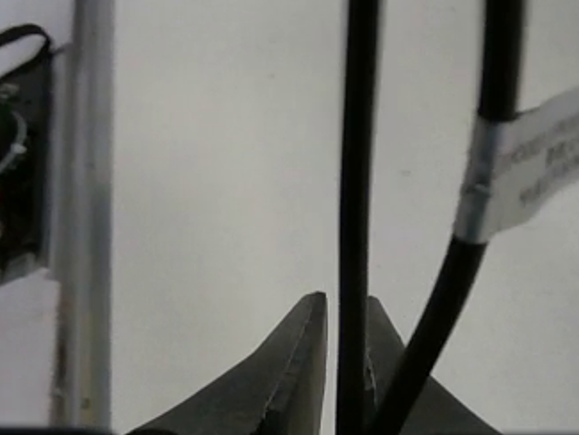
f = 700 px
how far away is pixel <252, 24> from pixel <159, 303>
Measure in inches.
Around 9.0 in
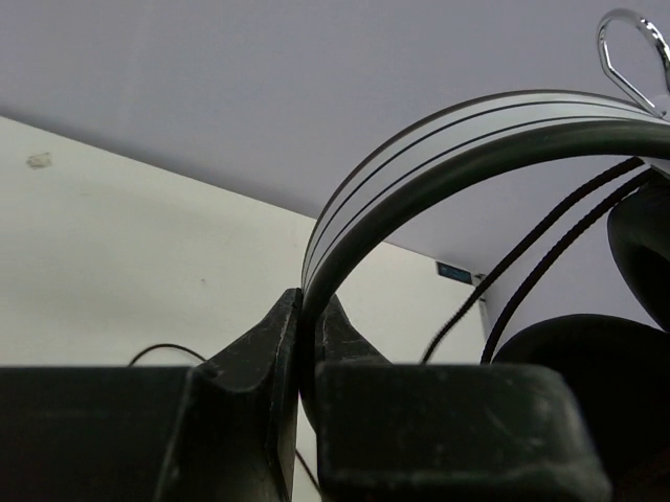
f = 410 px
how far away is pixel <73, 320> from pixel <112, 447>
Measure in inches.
Around 21.3 in
